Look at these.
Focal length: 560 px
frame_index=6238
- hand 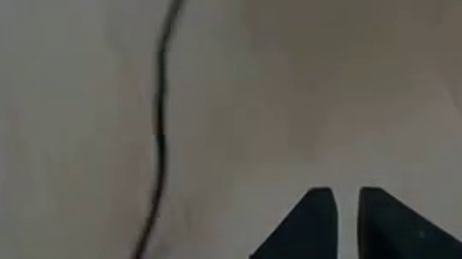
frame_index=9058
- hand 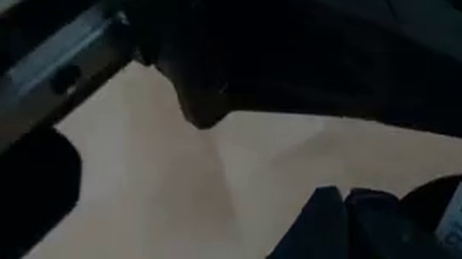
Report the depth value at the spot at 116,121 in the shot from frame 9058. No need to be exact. 30 cm
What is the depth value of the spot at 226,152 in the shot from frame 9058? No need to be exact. 24 cm
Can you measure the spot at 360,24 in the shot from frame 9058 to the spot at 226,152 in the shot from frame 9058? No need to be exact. 15 cm
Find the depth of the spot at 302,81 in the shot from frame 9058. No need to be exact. 12 cm
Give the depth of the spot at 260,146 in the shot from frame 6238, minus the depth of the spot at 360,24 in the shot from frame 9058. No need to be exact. 5 cm
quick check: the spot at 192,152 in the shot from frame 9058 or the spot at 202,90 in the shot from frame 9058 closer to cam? the spot at 202,90 in the shot from frame 9058
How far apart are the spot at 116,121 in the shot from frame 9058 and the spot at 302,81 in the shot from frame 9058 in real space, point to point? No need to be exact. 20 cm
